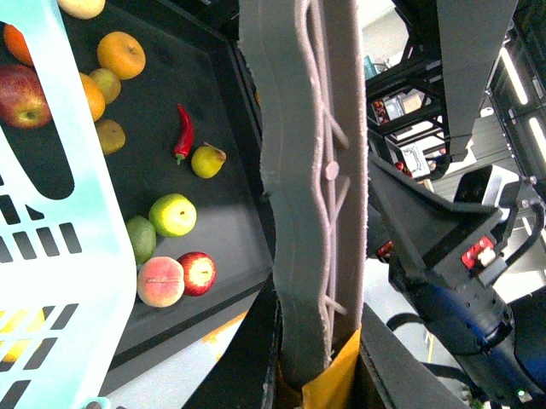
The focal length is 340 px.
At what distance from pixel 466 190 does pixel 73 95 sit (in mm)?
257

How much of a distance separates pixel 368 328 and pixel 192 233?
2.099 feet

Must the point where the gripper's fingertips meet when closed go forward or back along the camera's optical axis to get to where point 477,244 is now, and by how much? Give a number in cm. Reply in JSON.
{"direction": "forward", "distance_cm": 8.0}

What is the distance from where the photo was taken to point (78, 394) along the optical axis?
175 millimetres

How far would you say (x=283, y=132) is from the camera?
0.200 feet

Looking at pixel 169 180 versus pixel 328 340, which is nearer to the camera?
pixel 328 340

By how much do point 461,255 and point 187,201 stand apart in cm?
50.8

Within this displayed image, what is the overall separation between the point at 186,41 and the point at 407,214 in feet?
2.866

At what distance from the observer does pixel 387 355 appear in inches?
2.61

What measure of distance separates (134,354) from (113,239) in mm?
321

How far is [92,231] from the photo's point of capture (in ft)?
0.766

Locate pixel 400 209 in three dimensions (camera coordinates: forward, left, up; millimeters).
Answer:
(182, -69, -1)

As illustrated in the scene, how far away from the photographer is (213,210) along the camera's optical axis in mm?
768

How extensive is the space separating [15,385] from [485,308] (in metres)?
0.283

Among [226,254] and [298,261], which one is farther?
[226,254]

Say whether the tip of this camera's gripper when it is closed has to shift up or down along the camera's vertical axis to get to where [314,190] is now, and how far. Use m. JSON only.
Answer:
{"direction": "up", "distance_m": 0.024}

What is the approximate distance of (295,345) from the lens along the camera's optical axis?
0.206 feet

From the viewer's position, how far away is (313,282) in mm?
60

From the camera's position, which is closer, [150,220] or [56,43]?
[56,43]

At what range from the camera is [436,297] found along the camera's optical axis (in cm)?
21.3

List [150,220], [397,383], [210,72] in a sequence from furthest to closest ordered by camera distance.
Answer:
[210,72]
[150,220]
[397,383]

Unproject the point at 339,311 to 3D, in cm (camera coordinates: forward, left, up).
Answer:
(6.6, -1.3, -2.0)

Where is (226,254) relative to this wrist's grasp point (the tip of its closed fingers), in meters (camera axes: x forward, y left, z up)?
(0.657, 0.111, -0.081)

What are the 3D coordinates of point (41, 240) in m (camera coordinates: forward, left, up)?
(0.248, 0.170, -0.024)

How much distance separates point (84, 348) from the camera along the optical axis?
20.0cm

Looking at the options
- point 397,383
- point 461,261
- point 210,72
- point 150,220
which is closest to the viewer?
point 397,383

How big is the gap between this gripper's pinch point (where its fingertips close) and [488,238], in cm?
13.9
